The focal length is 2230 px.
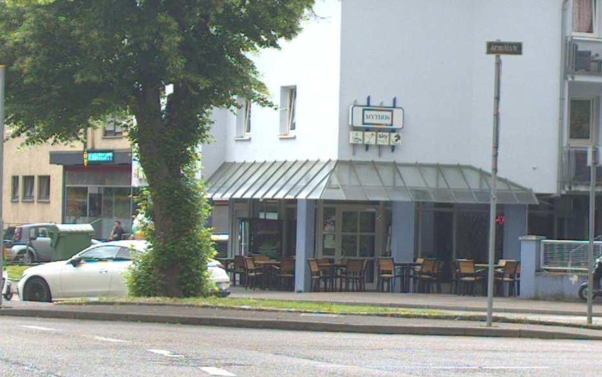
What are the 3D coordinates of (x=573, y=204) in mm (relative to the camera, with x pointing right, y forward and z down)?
(7524, 61528, 453)

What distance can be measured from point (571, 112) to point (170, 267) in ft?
71.5

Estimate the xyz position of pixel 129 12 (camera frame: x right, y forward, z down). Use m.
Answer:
(-2.87, 37.30, -2.91)

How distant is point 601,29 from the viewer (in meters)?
60.6

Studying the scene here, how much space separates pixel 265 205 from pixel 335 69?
29.8 ft

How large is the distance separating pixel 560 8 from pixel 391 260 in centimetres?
833

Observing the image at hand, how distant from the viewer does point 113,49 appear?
39170 millimetres

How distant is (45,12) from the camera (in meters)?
38.6

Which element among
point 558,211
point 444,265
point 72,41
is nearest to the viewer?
point 72,41

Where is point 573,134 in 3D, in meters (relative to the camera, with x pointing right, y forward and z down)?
(7.13, 58.35, -1.41)

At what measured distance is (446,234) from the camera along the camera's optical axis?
215 ft

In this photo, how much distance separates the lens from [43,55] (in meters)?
38.5

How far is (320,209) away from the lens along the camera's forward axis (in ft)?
191

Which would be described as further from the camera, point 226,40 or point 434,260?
point 434,260

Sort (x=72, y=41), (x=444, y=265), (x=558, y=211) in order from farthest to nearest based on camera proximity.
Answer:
(x=558, y=211) > (x=444, y=265) > (x=72, y=41)

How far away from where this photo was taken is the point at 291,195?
57.7 metres

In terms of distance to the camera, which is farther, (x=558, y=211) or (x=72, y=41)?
(x=558, y=211)

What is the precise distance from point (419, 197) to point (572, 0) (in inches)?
260

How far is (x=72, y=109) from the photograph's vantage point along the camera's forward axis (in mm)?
38628

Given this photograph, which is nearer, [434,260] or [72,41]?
[72,41]

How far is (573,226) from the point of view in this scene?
61576 mm

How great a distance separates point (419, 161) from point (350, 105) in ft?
7.61

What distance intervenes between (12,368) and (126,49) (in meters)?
17.1
